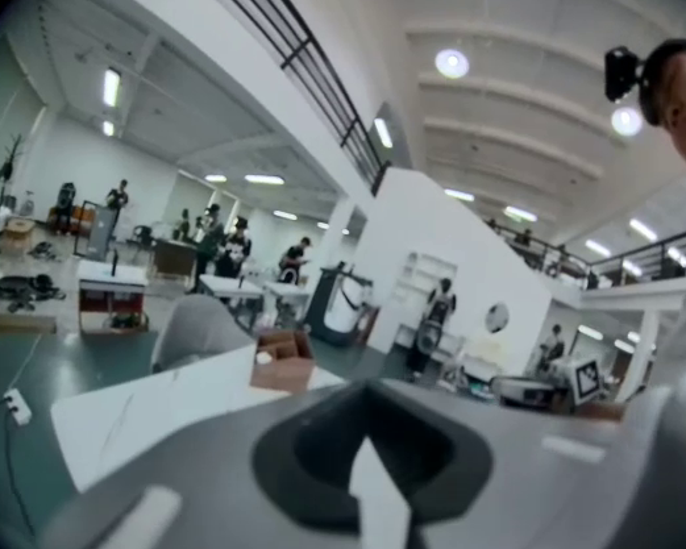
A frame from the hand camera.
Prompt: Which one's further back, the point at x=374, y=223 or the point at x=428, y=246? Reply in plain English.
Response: Given the point at x=374, y=223 and the point at x=428, y=246, the farther one from the lens is the point at x=374, y=223.

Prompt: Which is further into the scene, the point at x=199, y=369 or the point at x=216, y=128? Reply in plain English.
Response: Between the point at x=199, y=369 and the point at x=216, y=128, the object deeper in the scene is the point at x=216, y=128.

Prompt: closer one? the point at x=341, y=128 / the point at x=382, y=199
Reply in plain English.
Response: When the point at x=341, y=128 and the point at x=382, y=199 are compared by distance to the camera, the closer is the point at x=341, y=128.

